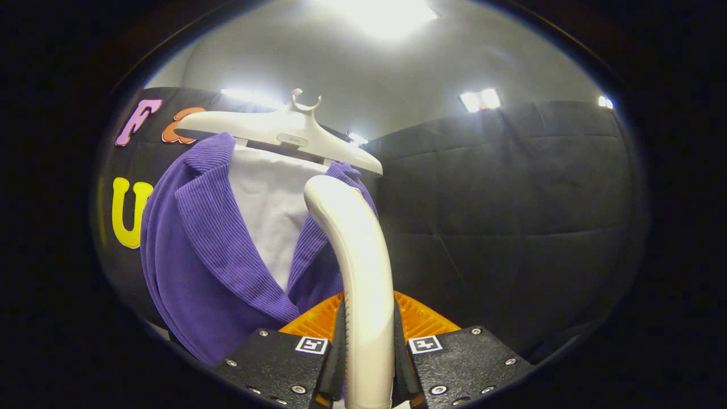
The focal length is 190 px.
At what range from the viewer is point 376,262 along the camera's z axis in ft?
0.37

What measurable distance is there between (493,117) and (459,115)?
0.609 ft

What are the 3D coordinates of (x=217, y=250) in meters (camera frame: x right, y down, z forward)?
(-0.145, 0.042, 0.132)

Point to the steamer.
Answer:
(358, 256)

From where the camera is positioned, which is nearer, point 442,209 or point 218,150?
point 218,150

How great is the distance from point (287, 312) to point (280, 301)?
1.6cm

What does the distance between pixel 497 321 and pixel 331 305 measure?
678 millimetres

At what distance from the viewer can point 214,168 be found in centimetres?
14.2

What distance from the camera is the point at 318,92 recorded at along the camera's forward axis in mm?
1803

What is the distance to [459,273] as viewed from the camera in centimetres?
56.8

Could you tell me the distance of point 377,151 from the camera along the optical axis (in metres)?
1.08

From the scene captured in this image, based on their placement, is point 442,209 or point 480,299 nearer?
point 480,299

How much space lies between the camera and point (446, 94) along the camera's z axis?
1.39 m

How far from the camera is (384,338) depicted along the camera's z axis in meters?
0.08

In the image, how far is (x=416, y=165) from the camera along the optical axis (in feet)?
2.71

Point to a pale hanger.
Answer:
(283, 133)

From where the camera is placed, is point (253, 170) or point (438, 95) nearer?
point (253, 170)

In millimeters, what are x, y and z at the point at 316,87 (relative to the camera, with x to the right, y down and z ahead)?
(-644, -1739, 1720)

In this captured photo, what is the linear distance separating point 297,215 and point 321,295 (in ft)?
0.39
